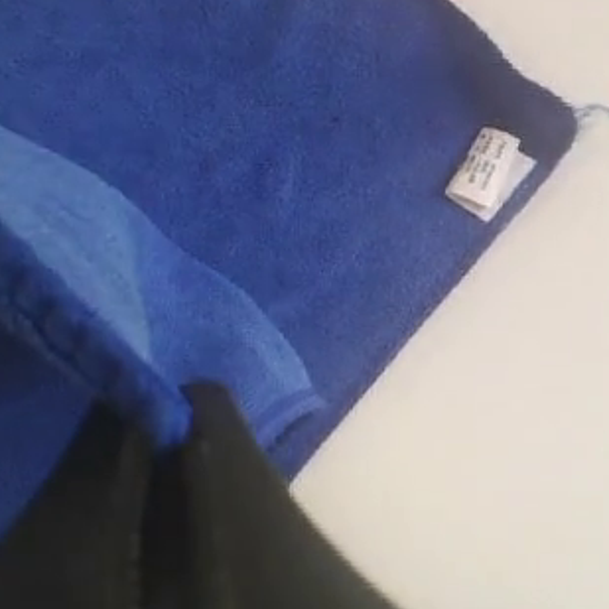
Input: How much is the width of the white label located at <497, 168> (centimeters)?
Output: 1.9 centimeters
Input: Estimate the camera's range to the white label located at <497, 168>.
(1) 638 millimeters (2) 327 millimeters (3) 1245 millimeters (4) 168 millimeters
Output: (2)
